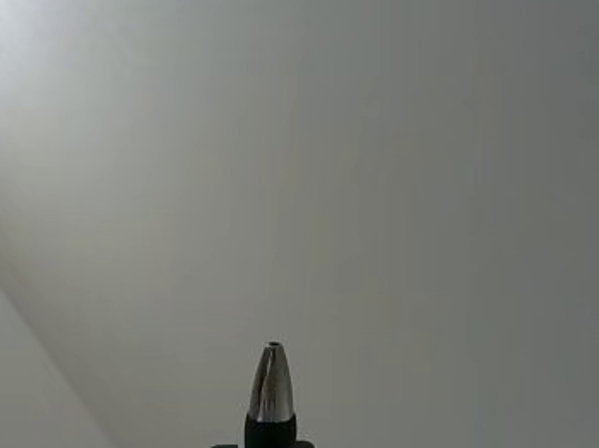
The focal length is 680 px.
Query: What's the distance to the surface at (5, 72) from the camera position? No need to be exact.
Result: 63 centimeters
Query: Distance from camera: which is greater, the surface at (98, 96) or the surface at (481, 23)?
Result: the surface at (98, 96)
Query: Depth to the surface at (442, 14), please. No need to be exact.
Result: 33 centimeters
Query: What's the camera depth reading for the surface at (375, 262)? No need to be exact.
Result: 43 centimeters
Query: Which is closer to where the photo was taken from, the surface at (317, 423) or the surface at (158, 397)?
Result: the surface at (317, 423)
